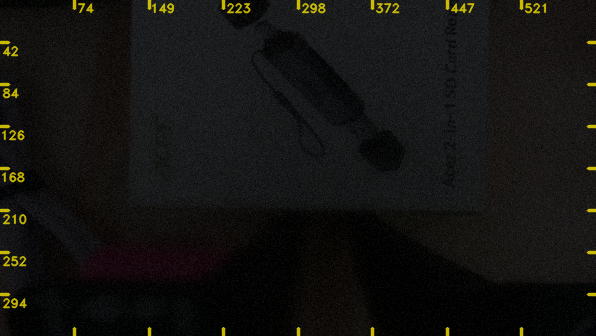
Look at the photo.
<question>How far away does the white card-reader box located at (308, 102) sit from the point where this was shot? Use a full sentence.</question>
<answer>The camera sees the white card-reader box located at (308, 102) at a depth of 3.7 in.</answer>
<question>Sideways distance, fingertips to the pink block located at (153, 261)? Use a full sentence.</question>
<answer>To be in line with the pink block located at (153, 261), the fingertips should slide 2.0 in to the left.</answer>
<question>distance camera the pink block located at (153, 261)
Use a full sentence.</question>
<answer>The range from the camera to the pink block located at (153, 261) is 3.3 in.</answer>
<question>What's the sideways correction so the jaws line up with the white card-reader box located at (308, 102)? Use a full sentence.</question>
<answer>For the fingers to line up with the white card-reader box located at (308, 102), the hand should shift 0.3 in to the left.</answer>
